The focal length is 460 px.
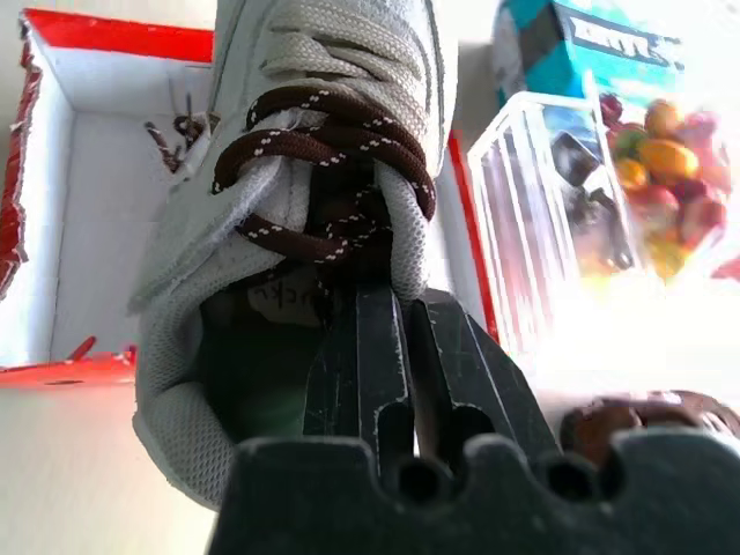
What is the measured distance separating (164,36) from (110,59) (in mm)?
34

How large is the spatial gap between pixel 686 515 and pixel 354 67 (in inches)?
3.73

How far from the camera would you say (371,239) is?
93mm

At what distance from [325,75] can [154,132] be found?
0.22 meters

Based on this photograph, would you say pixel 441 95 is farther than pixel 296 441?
Yes

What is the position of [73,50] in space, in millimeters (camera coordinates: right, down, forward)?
(-147, -115, 228)

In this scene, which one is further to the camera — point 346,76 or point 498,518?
point 346,76

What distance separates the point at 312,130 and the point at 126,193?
8.49 inches

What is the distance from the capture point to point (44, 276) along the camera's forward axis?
0.22 metres

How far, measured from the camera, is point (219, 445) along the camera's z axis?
81 millimetres

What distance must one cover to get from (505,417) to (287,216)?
0.178 ft

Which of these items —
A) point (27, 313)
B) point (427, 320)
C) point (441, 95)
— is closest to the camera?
point (427, 320)

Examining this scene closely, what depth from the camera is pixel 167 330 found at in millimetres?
88

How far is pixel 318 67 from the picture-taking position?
9.6 centimetres

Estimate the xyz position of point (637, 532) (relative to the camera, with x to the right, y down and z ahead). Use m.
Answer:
(0.030, 0.028, 0.050)

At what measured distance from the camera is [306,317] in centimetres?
10.0

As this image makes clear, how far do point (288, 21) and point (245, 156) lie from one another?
36 mm

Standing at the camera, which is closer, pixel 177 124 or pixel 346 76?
pixel 346 76

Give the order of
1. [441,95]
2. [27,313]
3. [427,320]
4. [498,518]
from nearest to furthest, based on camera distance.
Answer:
1. [498,518]
2. [427,320]
3. [441,95]
4. [27,313]

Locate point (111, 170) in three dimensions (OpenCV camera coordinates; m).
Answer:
(-0.147, -0.062, 0.263)

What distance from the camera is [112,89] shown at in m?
0.26

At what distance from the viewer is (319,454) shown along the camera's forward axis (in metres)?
0.06

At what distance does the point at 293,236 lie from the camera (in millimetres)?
86
